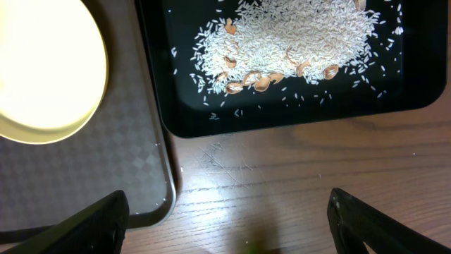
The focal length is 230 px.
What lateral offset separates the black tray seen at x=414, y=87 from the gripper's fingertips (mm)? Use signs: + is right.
206

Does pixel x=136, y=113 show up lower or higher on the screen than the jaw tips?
higher

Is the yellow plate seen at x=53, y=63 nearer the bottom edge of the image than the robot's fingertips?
no

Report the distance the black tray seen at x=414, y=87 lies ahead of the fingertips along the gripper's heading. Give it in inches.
6.7

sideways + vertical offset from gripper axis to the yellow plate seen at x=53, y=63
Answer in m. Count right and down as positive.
[-0.201, -0.028]

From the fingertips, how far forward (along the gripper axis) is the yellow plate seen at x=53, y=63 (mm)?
200

